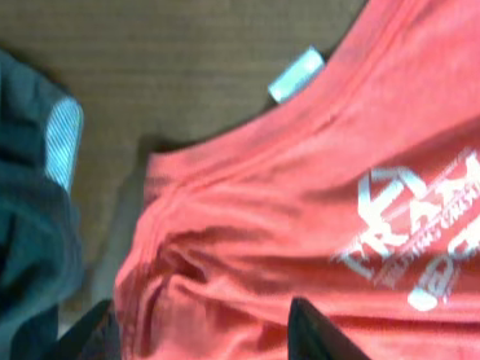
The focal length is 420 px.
Test item: indicate whether the white neck tag at column 295, row 74 is located left or right of the gripper. Right.
Estimate the gripper-frame move that brings the fingertips to the T-shirt at column 413, row 92. In inches, please. 4.6 inches right / 0.3 inches up / 6.3 inches forward.
How far is the white neck tag at column 295, row 74 beyond where the jaws currently end, along the gripper axis? In inches, please. 6.6 inches.
